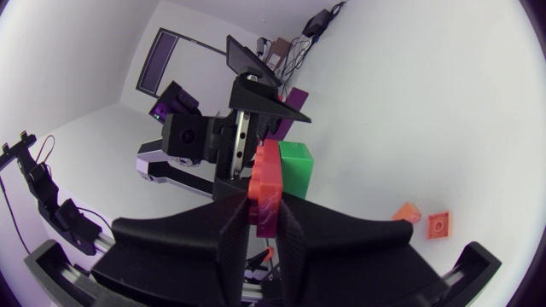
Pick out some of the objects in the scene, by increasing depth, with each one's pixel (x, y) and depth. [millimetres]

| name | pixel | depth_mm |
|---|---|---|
| green toy block | [297, 161] | 134 |
| orange toy block | [409, 211] | 184 |
| black computer monitor | [239, 58] | 1037 |
| cardboard box | [278, 51] | 2115 |

